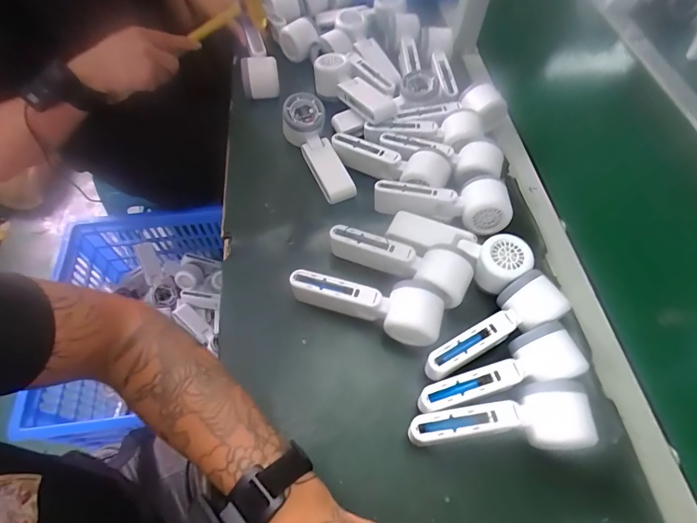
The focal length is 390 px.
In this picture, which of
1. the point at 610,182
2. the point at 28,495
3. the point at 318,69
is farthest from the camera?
the point at 610,182

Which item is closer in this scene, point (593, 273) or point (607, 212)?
point (607, 212)

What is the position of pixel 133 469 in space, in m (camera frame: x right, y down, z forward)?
(-0.260, 0.251, 0.475)

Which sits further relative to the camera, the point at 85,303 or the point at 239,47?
the point at 239,47

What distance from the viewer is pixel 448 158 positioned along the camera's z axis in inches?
20.25

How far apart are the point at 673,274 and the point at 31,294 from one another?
1.485m

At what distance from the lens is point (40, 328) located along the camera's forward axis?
282mm

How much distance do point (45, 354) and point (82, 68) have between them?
42.2cm

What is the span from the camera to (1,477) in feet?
0.824

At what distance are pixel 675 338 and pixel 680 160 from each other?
22.61 inches

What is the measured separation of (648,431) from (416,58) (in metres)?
0.577

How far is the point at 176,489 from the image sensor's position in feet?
1.567

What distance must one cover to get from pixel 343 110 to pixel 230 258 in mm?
279

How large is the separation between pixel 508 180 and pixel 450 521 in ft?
1.347

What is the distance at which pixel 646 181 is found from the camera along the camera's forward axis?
42.11 inches

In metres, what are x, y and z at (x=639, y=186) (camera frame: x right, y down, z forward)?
(0.799, -0.206, 1.080)

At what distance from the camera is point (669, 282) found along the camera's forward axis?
46.57 inches

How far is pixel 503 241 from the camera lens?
1.445ft

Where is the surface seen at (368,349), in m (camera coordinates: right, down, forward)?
(0.022, 0.098, 0.443)

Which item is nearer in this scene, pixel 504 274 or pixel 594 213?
pixel 504 274

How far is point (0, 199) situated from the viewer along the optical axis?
1240 millimetres

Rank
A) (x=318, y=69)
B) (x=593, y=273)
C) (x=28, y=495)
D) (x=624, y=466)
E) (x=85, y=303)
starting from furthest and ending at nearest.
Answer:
(x=593, y=273)
(x=318, y=69)
(x=624, y=466)
(x=85, y=303)
(x=28, y=495)

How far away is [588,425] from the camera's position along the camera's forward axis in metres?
0.339
